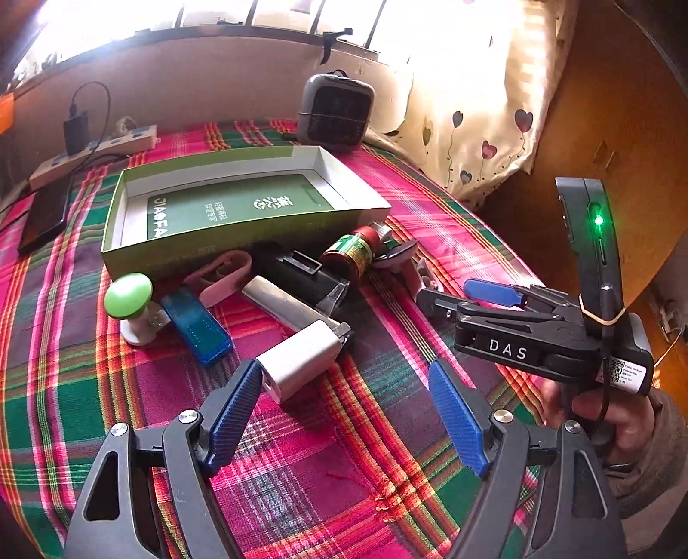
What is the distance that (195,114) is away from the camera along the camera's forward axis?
0.373m

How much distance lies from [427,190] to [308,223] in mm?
284

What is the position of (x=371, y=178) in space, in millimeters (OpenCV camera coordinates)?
(41, -167, 363)

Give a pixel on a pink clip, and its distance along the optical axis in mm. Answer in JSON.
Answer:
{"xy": [222, 275], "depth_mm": 163}

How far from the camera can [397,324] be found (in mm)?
193

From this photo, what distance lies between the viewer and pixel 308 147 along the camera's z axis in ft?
0.975

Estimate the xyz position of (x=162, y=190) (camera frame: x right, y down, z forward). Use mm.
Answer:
(-196, -110, 222)

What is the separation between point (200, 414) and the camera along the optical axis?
7.1 cm

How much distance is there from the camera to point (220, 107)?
39.2 cm

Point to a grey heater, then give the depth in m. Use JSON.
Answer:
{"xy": [336, 112], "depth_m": 0.350}

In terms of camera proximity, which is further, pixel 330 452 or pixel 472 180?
pixel 472 180

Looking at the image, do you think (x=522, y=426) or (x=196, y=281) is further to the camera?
(x=196, y=281)

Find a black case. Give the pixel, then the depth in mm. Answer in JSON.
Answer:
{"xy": [297, 275], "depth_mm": 171}

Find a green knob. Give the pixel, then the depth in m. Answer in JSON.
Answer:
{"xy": [127, 296], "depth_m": 0.111}

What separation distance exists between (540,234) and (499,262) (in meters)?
0.699

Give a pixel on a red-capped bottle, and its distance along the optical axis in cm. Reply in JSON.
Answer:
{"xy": [350, 251], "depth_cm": 18.3}

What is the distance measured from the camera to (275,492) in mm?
100

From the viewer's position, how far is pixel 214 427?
0.068 meters

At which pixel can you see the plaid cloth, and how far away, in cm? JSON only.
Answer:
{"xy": [344, 473], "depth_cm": 11.5}

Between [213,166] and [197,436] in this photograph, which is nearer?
[197,436]

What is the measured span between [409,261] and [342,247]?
6.3 centimetres

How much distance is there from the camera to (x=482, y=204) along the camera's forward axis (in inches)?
34.81

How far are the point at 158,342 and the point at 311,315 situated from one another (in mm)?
100
